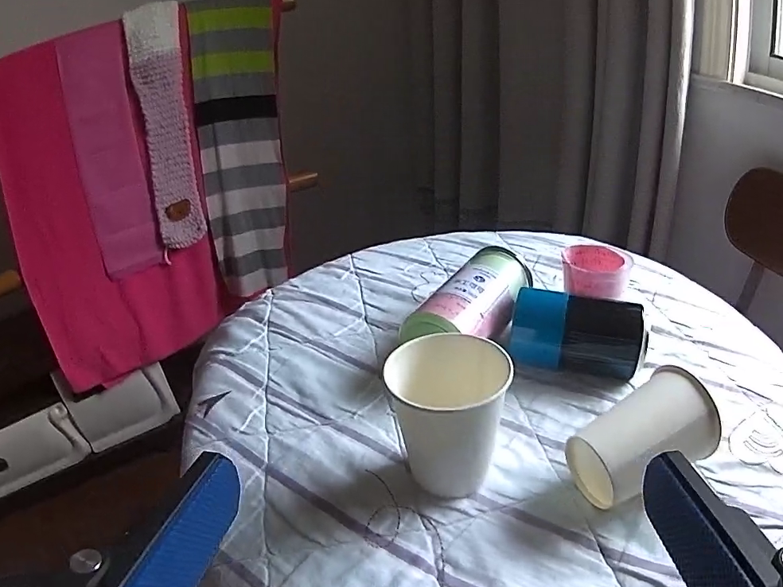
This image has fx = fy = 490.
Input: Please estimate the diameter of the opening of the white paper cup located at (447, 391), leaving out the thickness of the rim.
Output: approx. 6.4 cm
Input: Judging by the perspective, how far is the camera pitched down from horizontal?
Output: approx. 30 degrees
